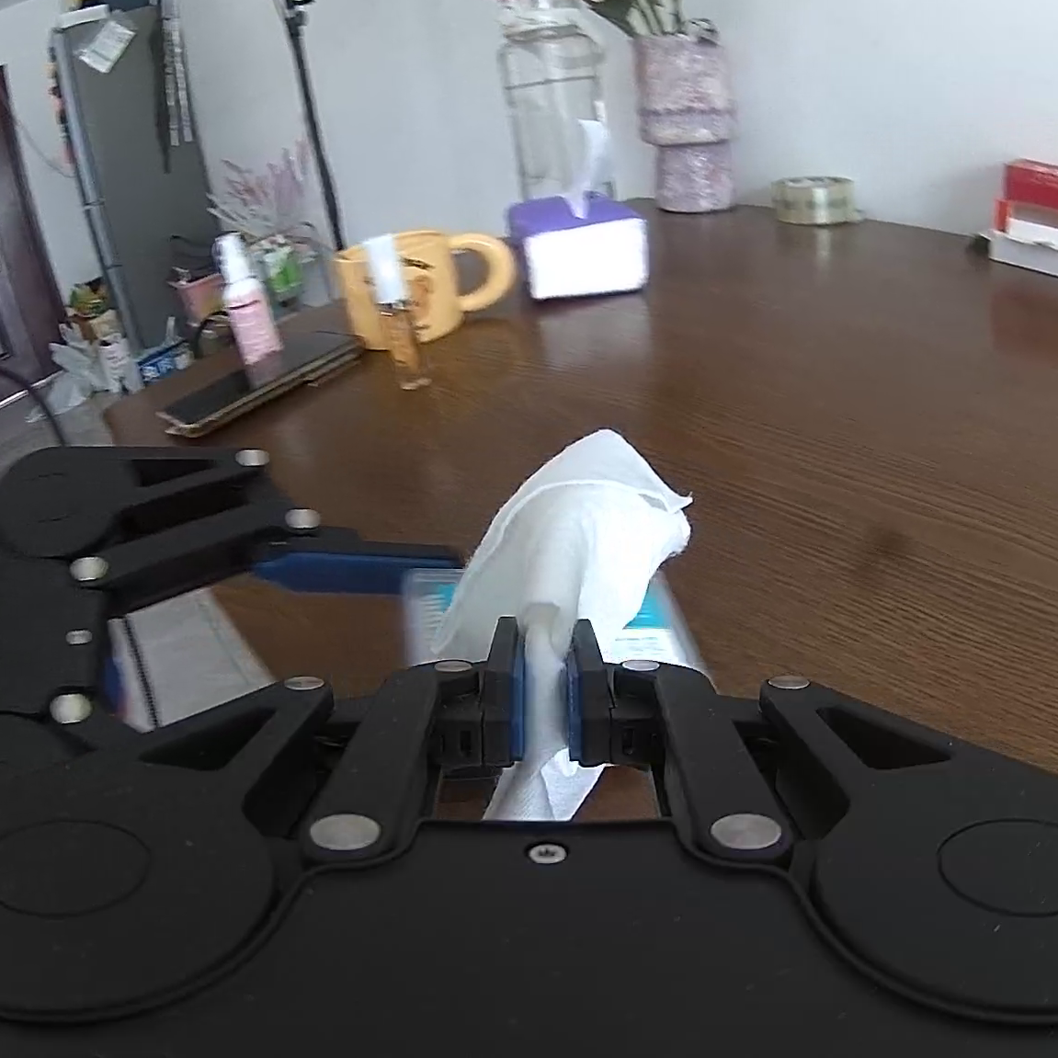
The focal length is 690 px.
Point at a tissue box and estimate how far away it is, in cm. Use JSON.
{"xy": [597, 255], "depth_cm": 52.5}
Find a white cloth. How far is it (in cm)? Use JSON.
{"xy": [586, 532], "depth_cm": 14.8}
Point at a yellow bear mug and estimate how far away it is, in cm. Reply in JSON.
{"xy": [438, 304], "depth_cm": 51.2}
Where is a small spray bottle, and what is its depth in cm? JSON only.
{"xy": [387, 271], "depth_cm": 40.4}
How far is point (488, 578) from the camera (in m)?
0.15
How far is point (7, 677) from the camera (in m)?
0.11
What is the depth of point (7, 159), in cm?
264.1
